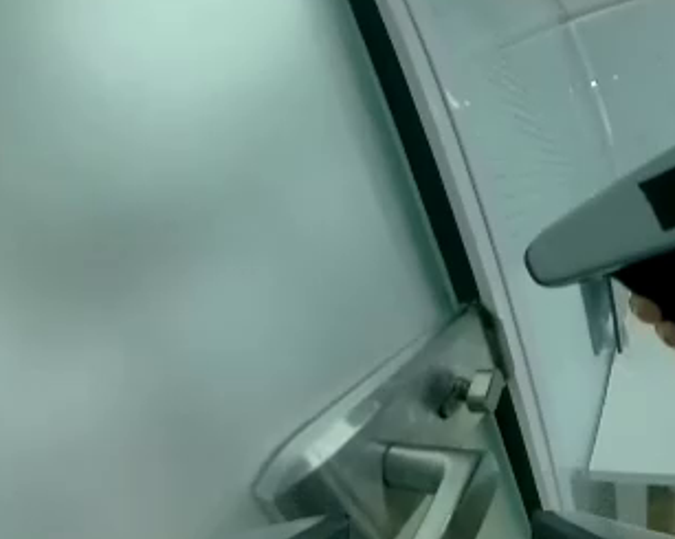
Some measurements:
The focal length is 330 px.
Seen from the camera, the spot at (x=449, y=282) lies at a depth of 22.8 cm.
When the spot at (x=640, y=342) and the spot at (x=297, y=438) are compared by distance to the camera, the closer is the spot at (x=297, y=438).
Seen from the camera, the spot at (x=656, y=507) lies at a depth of 60.7 cm.
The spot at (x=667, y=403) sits 32.9 cm from the camera.
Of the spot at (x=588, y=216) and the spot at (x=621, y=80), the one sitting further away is the spot at (x=621, y=80).
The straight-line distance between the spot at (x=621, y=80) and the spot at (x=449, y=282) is 281.5 cm.
